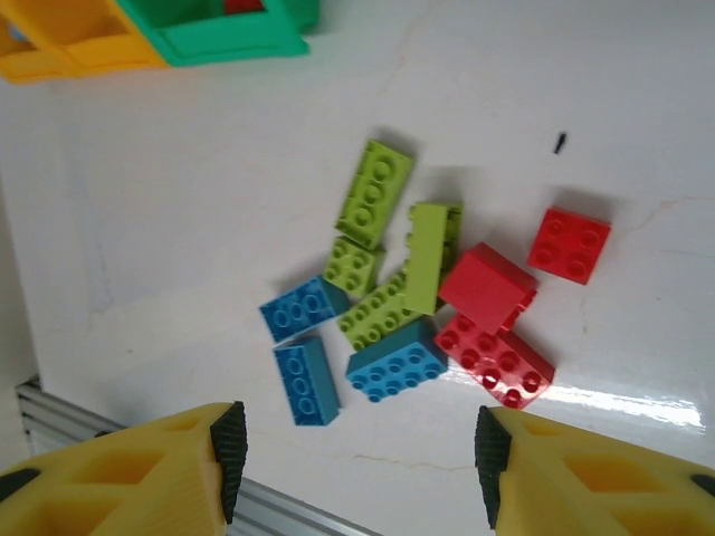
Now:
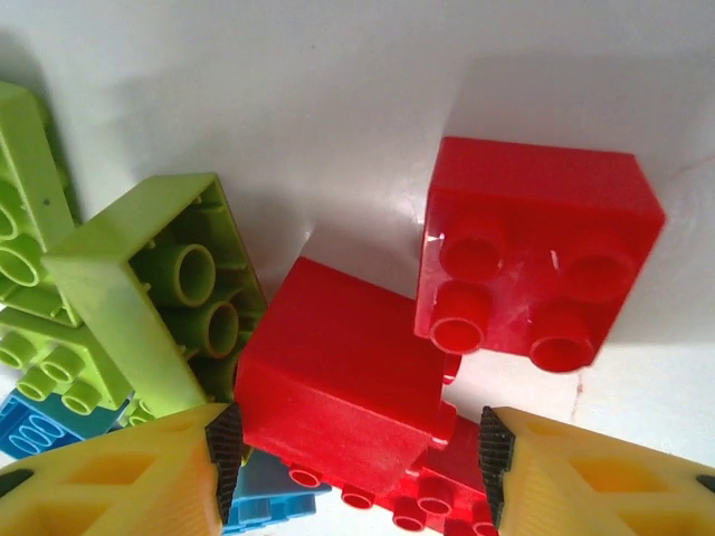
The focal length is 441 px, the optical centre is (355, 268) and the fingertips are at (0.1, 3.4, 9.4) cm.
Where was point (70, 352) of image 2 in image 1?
[363, 258]
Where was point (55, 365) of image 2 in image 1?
[350, 263]
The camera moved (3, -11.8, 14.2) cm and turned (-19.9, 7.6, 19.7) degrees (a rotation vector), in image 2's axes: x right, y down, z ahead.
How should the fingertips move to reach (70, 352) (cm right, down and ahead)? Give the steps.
Match in image 1: (363, 258)
Lens distortion: small
Corrected for the turn = (363, 258) rotated by (19.9, -7.6, -19.7) degrees = (271, 108)
Shift in y = 108 - 352 = -244 px
Pixels from centre = 108 - 268 = -160 px
Depth = (focal length * move down - pixels from centre * move ahead) / shift = (441 * (-11.8) - (-160) * 14.2) / (-244) = (-5203.8 - (-2272)) / (-244) = -2931.8 / (-244) = 12.0 cm
Right of the camera = (x - centre x) * depth / focal length = (70 - 355) * 12.0 / 441 = -7.8 cm
Down from the camera = (y - centre y) * depth / focal length = (352 - 268) * 12.0 / 441 = 2.3 cm
From the fingertips = (right, down, depth) - fingertips = (-7.8, 2.3, 12.0) - (0.1, 3.4, 9.4) = (-7.9, -1.1, 2.6) cm
Between the fingers? no
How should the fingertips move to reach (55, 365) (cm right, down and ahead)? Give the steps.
Match in image 1: (350, 263)
Lens distortion: small
Corrected for the turn = (350, 263) rotated by (19.9, -7.6, -19.7) degrees = (260, 118)
Shift in y = 118 - 365 = -247 px
Pixels from centre = 118 - 268 = -150 px
Depth = (focal length * move down - pixels from centre * move ahead) / shift = (441 * (-11.8) - (-150) * 14.2) / (-247) = (-5203.8 - (-2130)) / (-247) = -3073.8 / (-247) = 12.4 cm
Right of the camera ≈ -8.6 cm
Down from the camera ≈ 2.8 cm
From the fingertips = (right, down, depth) - fingertips = (-8.6, 2.8, 12.4) - (0.1, 3.4, 9.4) = (-8.7, -0.6, 3.0) cm
Between the fingers? no
